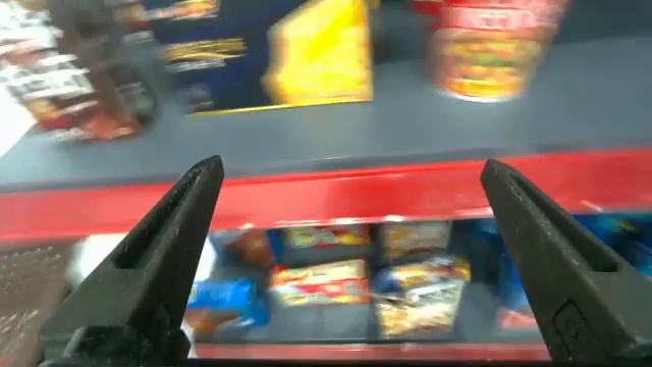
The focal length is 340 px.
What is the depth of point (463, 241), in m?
0.60
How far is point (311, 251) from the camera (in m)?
0.62
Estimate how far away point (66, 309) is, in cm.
6.7
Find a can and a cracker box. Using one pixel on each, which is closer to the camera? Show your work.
Can: pixel (494, 34), depth: about 21.3 cm
Cracker box: pixel (263, 54), depth: about 25.0 cm
Compare the depths: 21.3 < 25.0
Closer to the camera: can
